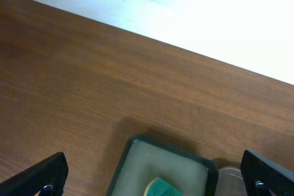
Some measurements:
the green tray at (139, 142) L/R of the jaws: left
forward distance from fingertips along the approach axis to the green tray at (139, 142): 0.23 metres
